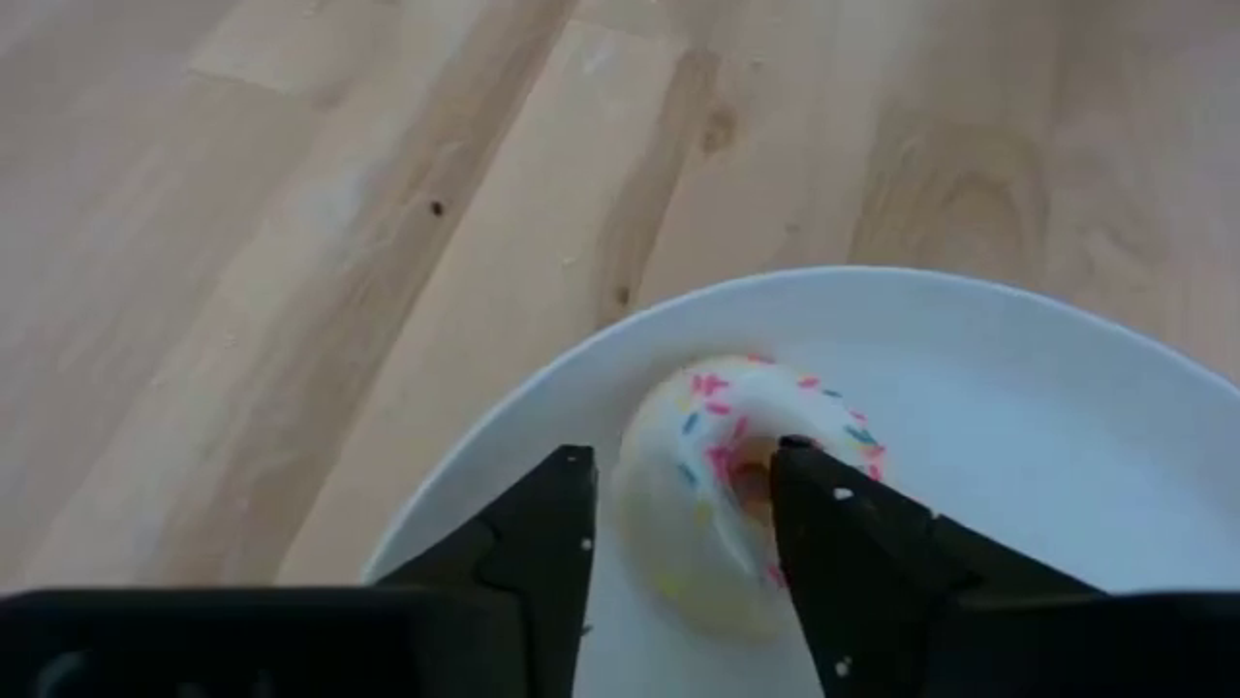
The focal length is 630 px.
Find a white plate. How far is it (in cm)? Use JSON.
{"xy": [1056, 427], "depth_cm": 10.8}
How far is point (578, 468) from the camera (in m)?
0.092
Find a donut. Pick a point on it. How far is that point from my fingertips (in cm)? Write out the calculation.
Where the fingertips would meet: pixel (683, 460), depth ≈ 10.9 cm
Donut: pixel (712, 419), depth ≈ 10.4 cm
Ahead = object depth − fingertip depth = 10.4 − 10.9 = -0.5 cm
Right of the fingertips ≈ 0.4 cm
Down from the fingertips ≈ -0.7 cm
Straight-line distance = √(ahead² + right² + down²) = √((-0.5)² + 0.4² + (-0.7)²) = 0.9 cm
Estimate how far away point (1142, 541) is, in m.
0.102
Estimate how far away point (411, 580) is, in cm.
6.0
